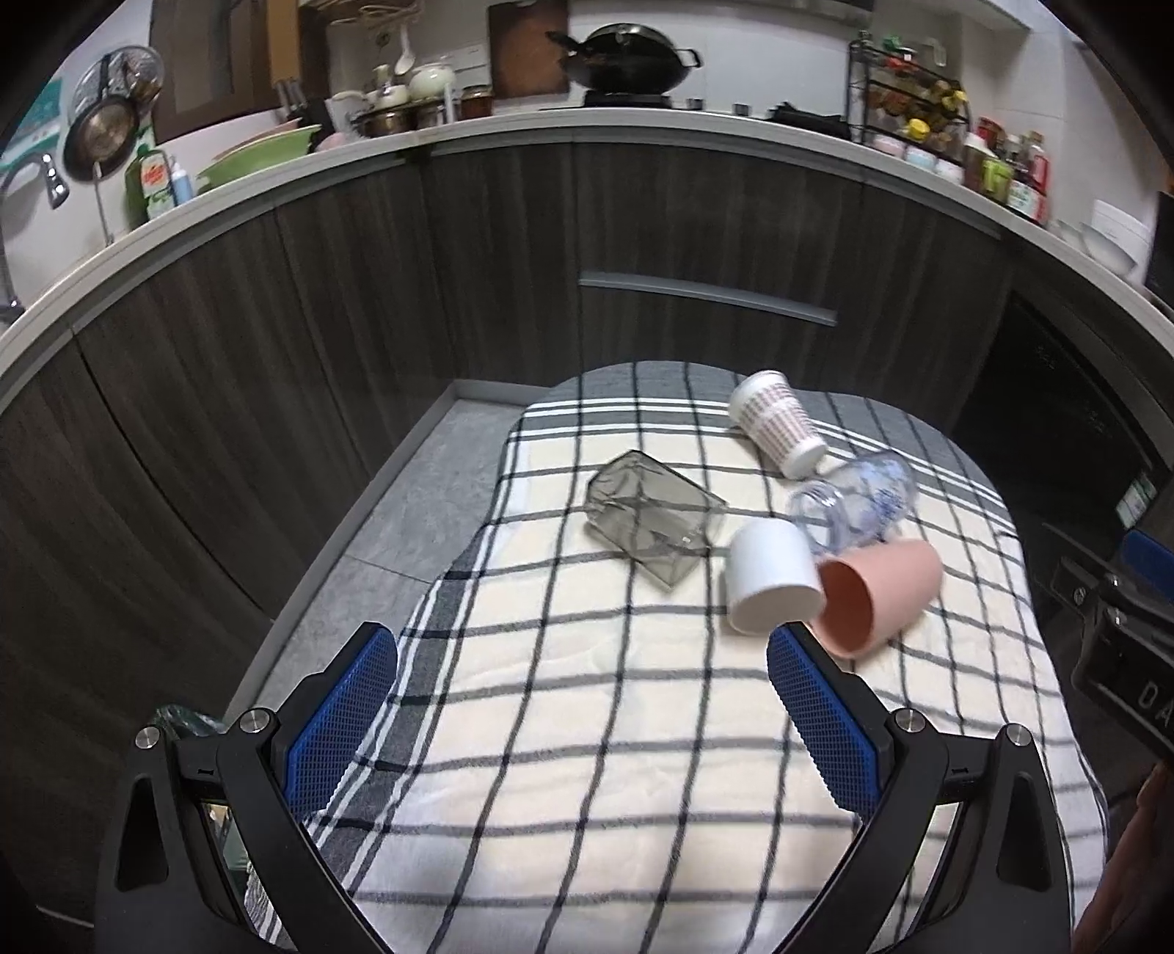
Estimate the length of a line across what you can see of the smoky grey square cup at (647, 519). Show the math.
Physical size: about 7.4 cm
Endpoints: (625, 554), (677, 472)
Apparent size = sqrt((677 - 625)^2 + (554 - 472)^2) = 97 px
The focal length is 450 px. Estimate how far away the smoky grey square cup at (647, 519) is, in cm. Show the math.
Depth = focal length * physical size / apparent size = 450 * 7.4 / 97 = 34.3 cm
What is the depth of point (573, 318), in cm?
103.9
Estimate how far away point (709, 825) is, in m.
0.213
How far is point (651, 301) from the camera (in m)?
0.952
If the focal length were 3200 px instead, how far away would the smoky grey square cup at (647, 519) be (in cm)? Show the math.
Depth = focal length * physical size / apparent size = 3200 * 7.4 / 97 = 244.1 cm
